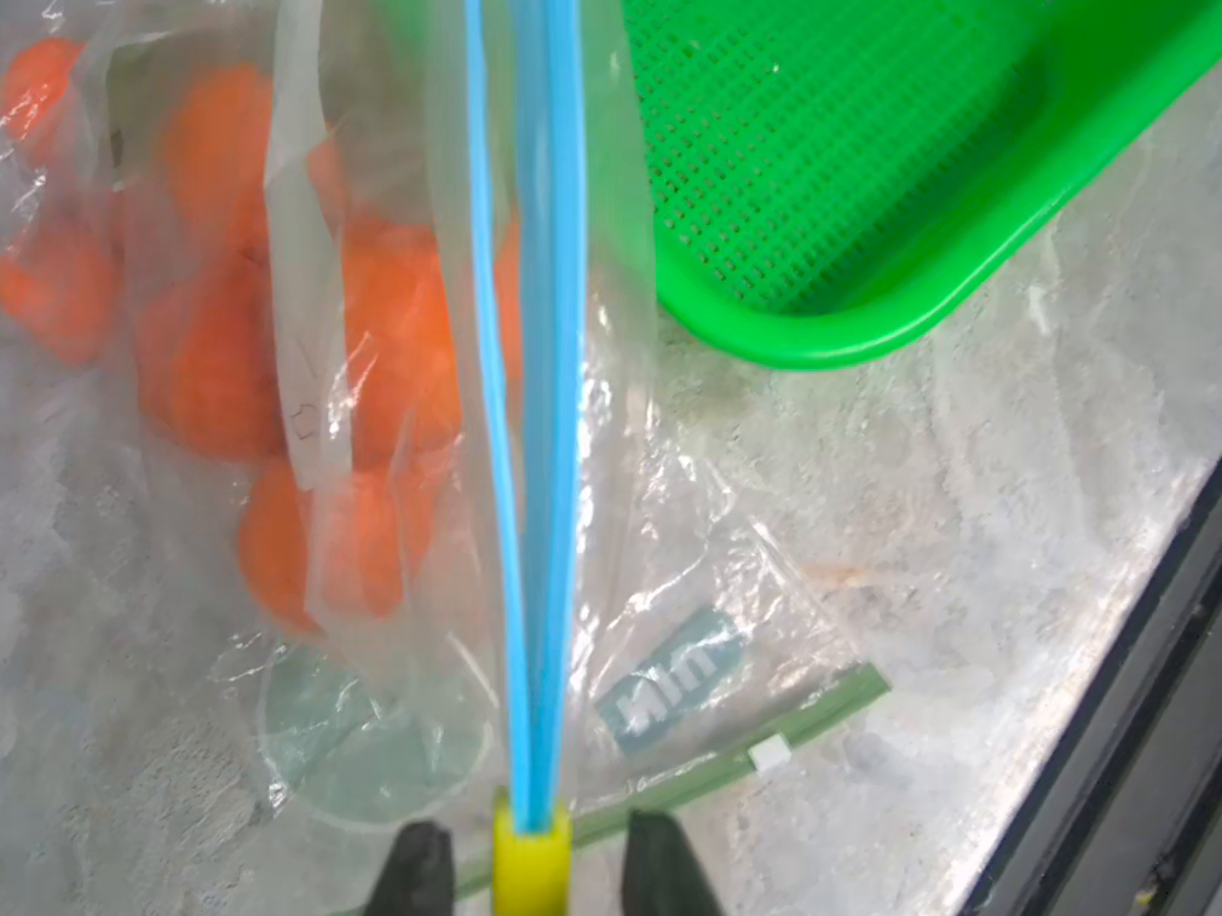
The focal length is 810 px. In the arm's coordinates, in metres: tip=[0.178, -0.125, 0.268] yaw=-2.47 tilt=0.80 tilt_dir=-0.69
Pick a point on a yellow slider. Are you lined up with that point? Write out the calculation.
Yellow slider: pixel (530, 881)
Spot straight below the gripper: (534, 844)
Gap right in the picture ≈ 0.001 m
Gap up in the picture ≈ -0.002 m
Picture right, in the arm's axes = (cos(yaw), sin(yaw)) = (cos(-2.47), sin(-2.47)) = (-0.783, -0.622)
Picture up, in the arm's axes = (-sin(yaw), cos(yaw)) = (0.622, -0.783)
Move = gap right × picture right + gap up × picture up = 0.001 × (-0.783, -0.622) + (-0.002) × (0.622, -0.783) = (-0.002, 0.001) m
Goal = tip + move = (0.178, -0.125) + (-0.002, 0.001) = (0.176, -0.124) m
Distance to move = √((-0.002)² + 0.001²) = 0.002 m
Lined up (within 0.02 m)? 0.002 < 0.02, so yes
